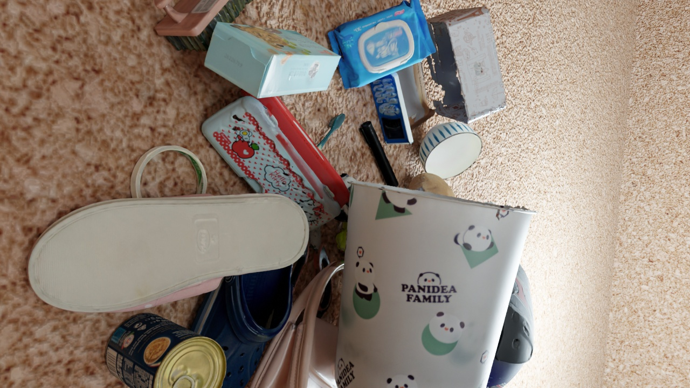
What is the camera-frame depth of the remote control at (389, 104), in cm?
81.9
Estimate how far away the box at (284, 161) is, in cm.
62.8
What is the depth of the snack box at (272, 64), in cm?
57.1
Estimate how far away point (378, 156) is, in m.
0.818
